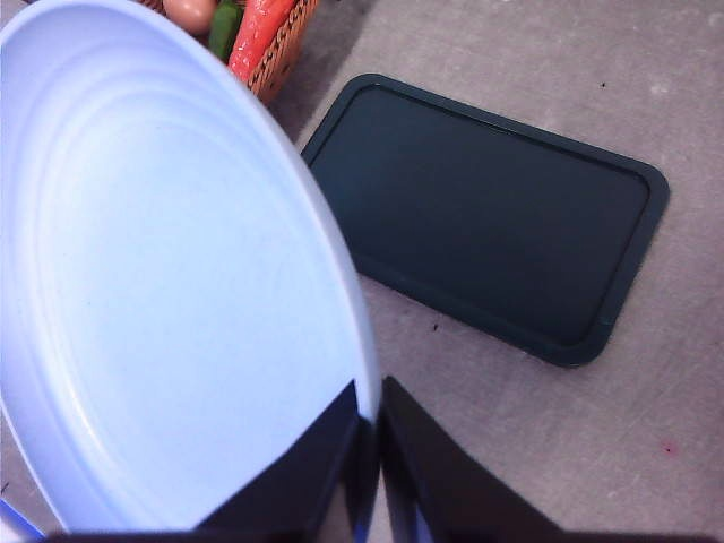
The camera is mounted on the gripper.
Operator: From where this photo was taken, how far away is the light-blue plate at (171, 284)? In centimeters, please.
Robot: About 16.8 centimeters.
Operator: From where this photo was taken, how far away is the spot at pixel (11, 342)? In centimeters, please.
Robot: About 20.8 centimeters.
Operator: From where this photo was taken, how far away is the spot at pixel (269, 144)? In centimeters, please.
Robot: About 10.4 centimeters.
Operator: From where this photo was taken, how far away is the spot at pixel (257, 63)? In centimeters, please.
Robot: About 39.7 centimeters.
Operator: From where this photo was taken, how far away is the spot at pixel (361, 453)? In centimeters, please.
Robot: About 9.7 centimeters.
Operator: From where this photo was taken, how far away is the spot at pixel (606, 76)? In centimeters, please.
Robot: About 41.0 centimeters.
